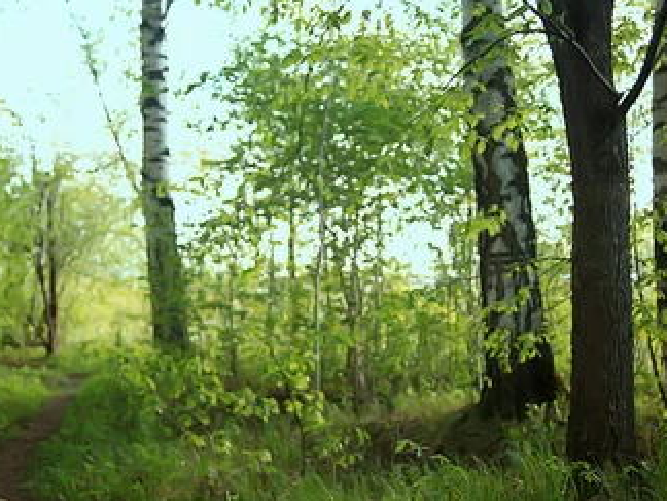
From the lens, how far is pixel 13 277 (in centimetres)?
1817

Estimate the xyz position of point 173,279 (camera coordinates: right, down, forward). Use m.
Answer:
(-2.19, 0.40, 10.61)

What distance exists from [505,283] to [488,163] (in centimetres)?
117

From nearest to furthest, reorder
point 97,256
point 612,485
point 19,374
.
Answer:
1. point 612,485
2. point 19,374
3. point 97,256

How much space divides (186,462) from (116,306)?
88.4ft

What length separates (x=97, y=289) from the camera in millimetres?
31733

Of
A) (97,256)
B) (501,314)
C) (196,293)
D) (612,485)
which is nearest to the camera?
(612,485)

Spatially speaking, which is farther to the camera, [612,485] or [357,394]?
[357,394]

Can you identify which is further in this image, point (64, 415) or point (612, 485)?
point (64, 415)

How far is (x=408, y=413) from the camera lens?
29.1 feet

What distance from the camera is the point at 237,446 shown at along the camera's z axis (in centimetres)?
878

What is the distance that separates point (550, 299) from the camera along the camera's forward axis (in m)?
8.68

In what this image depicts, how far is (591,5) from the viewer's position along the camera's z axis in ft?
15.4

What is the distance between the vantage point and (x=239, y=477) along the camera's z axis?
714 cm

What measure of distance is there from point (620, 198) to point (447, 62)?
712cm

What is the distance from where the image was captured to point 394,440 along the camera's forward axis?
8.24m

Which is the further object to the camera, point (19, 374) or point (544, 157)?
point (19, 374)

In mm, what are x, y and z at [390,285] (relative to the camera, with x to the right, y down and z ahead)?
(999, 629, 13764)

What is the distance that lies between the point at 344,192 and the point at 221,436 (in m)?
4.24

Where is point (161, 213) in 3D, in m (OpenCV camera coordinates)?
(-2.56, -0.54, 11.54)

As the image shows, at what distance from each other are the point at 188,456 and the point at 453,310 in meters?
3.57

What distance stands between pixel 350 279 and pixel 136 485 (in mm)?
5884

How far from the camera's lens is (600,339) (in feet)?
15.2
